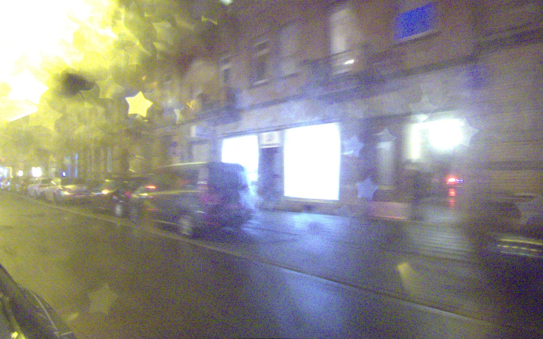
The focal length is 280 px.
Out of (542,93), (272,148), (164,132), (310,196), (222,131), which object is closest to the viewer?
(542,93)

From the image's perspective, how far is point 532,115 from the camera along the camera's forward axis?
6239 mm

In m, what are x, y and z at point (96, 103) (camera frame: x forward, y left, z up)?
(24.69, 14.92, 5.54)

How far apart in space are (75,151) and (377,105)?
29908 mm

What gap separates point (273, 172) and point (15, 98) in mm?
67989

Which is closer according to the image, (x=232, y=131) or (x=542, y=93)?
(x=542, y=93)

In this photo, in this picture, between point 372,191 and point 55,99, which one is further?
point 55,99

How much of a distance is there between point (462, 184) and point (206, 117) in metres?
10.2

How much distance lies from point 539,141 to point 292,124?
262 inches

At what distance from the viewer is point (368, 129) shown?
8.88 metres

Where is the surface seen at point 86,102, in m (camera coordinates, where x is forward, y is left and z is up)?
(26.55, 17.06, 6.06)

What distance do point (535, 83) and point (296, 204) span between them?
7.03 meters

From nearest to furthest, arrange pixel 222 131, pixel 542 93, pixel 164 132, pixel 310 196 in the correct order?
pixel 542 93
pixel 310 196
pixel 222 131
pixel 164 132

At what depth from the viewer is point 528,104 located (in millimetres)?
6262

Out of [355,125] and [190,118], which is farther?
[190,118]

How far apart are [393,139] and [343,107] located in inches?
71.7

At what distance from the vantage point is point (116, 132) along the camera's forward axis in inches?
849

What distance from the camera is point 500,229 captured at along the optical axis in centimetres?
637

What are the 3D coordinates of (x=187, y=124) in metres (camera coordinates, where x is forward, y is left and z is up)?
(15.16, 4.30, 2.32)

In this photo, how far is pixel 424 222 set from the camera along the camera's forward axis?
7619mm

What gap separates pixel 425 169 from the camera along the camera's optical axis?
26.9 ft

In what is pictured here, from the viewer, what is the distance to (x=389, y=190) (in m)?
8.48

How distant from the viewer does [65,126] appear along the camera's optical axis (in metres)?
31.1
